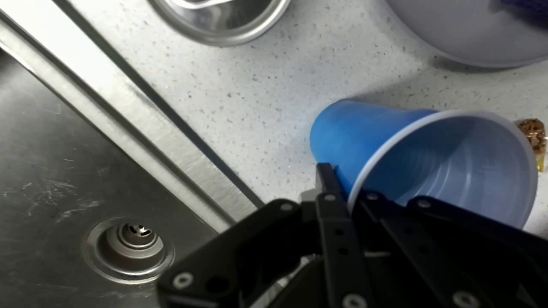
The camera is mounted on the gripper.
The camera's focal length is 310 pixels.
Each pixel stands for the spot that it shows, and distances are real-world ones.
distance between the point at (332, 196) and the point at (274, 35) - 5 inches
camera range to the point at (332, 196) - 5 inches
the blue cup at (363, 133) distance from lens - 6 inches
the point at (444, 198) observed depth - 7 inches
